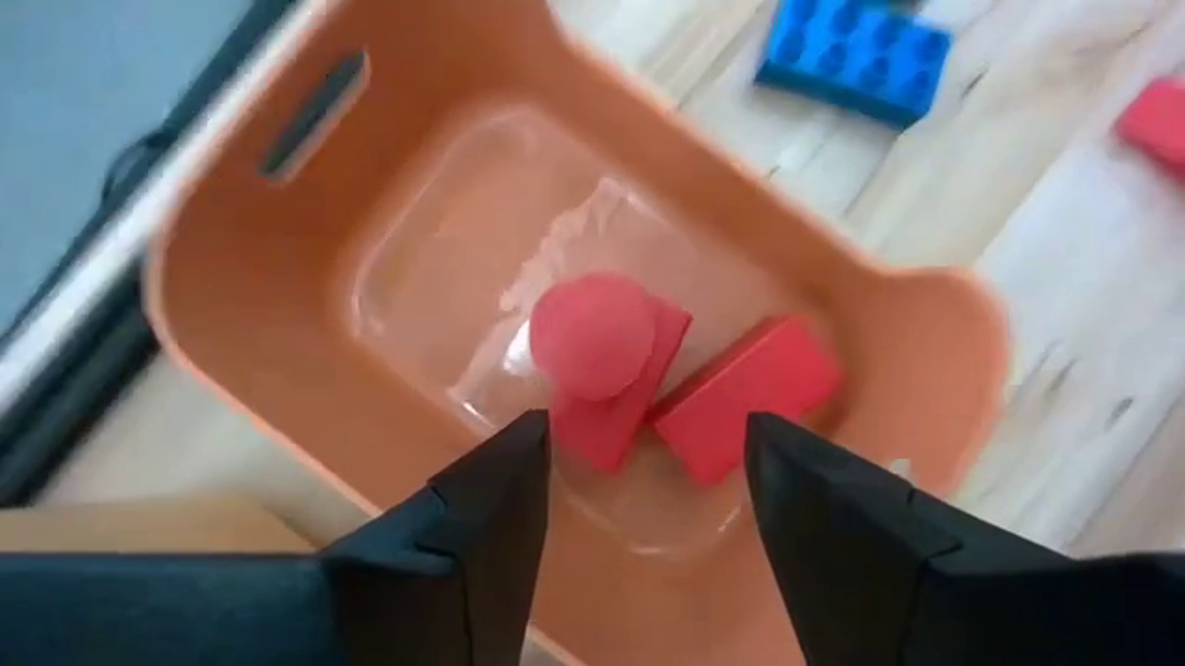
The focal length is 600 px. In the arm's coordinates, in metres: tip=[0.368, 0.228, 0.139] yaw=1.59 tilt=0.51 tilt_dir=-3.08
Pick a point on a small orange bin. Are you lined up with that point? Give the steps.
Small orange bin: pixel (243, 352)
Going straight down, the gripper lands at: (636, 438)
Offset right in the image ≈ -0.110 m
Offset up in the image ≈ 0.023 m
Image right, in the arm's axes = (cos(yaw), sin(yaw)) = (cos(1.59), sin(1.59)) = (-0.019, 1.000)
Image up, in the arm's axes = (-sin(yaw), cos(yaw)) = (-1.000, -0.019)
Move = offset right × image right + offset up × image up = -0.110 × (-0.019, 1.000) + 0.023 × (-1.000, -0.019) = (-0.021, -0.110) m
Goal = tip + move = (0.368, 0.228) + (-0.021, -0.110) = (0.347, 0.118) m
Length of the move = √((-0.021)² + (-0.110)²) = 0.112 m
Lined up (within 0.02 m)? 0.112 ≥ 0.02, so no
